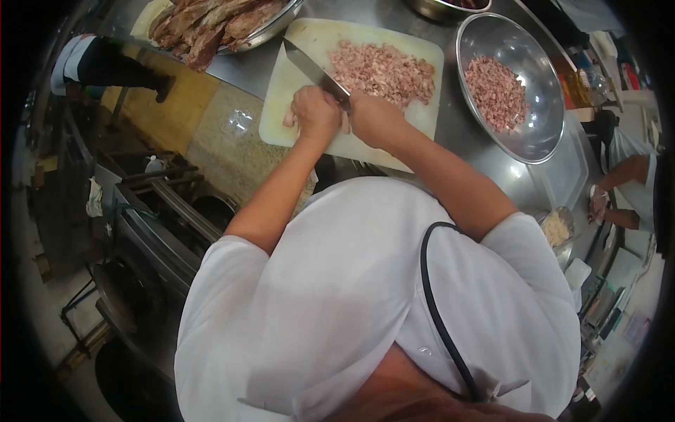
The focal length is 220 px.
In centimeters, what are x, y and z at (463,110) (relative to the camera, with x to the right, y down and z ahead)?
(30.8, -23.5, 44.3)

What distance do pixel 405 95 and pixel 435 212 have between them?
28.7 cm

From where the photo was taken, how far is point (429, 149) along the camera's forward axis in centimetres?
28.5

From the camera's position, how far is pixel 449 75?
0.414 metres

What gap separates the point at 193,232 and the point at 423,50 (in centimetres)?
112.6

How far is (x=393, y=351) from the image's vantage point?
0.408 feet

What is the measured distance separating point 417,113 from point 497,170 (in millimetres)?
308

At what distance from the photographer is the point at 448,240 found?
21.0 centimetres

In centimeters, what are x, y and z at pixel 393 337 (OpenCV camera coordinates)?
(3.7, 9.5, 12.9)

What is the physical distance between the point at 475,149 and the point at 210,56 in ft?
2.225

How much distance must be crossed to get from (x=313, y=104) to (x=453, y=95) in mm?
344

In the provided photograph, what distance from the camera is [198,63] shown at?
0.293 metres

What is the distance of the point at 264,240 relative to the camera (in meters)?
0.303

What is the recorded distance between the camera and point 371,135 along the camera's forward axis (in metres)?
0.319

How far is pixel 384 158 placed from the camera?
47.2 cm

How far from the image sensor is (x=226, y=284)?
0.624 ft

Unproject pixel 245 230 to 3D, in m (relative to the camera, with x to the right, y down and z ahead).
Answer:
(-0.143, 0.041, 0.300)
